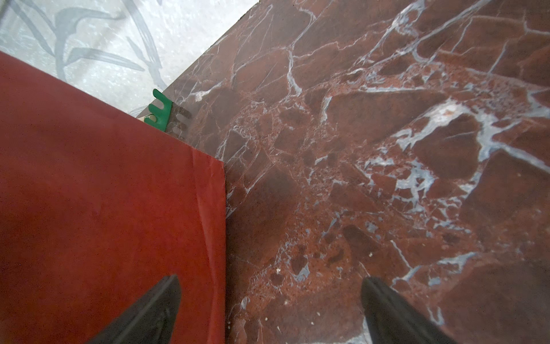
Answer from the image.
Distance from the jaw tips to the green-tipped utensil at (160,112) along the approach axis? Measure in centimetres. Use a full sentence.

The fingertips would draw level with the green-tipped utensil at (160,112) after a forward move of 32.7 centimetres.

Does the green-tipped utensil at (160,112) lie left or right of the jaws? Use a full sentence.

Relative to the gripper, the green-tipped utensil at (160,112) is on the left.

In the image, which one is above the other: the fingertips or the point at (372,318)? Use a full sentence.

In the image, the fingertips are above the point at (372,318).

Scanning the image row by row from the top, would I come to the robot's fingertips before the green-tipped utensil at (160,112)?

No.

